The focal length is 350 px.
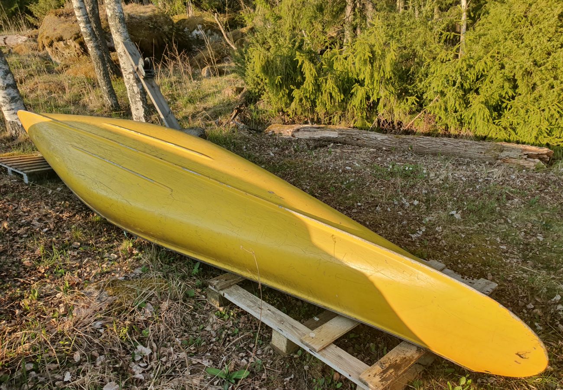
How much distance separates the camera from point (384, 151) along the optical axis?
480 centimetres

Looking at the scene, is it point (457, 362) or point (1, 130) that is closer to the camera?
point (457, 362)

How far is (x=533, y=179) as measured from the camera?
403cm

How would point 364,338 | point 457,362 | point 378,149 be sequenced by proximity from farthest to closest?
point 378,149 > point 364,338 > point 457,362

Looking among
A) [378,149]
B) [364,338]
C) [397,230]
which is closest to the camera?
[364,338]

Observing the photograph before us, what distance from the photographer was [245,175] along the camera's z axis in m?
2.87

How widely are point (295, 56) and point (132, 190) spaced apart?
3584mm

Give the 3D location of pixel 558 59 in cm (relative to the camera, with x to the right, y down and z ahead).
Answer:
(338, -165, 422)

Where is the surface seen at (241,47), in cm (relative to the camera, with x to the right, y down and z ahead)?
(-73, -269, 635)

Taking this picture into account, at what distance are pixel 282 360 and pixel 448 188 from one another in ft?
9.18

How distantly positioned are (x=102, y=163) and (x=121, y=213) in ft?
1.77

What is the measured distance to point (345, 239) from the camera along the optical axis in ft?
6.90

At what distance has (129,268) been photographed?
2.63m

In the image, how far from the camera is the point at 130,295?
92.4 inches

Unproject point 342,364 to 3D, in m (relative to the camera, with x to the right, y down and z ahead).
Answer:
(0.32, 0.89, 1.81)

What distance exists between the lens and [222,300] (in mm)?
2408

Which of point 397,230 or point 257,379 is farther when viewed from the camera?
point 397,230

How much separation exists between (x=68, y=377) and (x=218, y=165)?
1.77 meters

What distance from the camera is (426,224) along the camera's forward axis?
11.0 feet

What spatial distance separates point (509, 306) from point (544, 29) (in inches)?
145

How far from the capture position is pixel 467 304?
1.76 m

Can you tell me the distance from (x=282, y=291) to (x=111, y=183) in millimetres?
1665

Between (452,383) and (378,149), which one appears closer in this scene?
(452,383)
